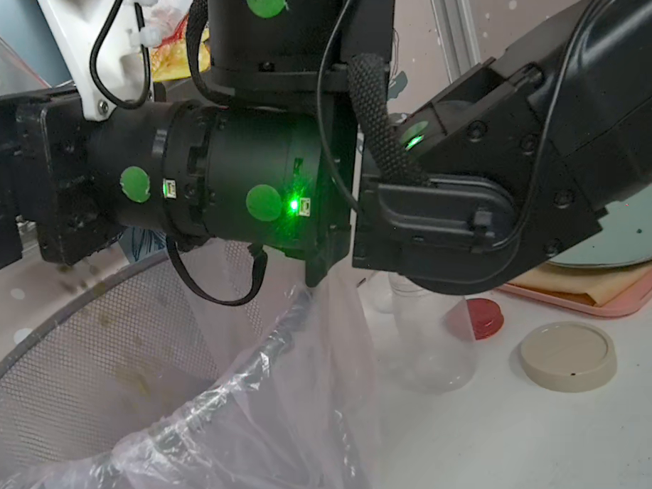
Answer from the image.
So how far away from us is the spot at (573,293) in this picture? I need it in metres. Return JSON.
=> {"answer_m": 0.594}
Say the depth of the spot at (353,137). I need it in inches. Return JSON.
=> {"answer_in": 7.8}
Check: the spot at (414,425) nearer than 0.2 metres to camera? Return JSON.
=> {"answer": false}
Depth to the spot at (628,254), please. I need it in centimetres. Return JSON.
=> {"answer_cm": 62.4}
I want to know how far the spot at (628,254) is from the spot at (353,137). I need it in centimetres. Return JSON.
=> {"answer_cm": 54.4}
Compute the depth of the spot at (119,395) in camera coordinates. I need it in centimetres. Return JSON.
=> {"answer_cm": 37.0}
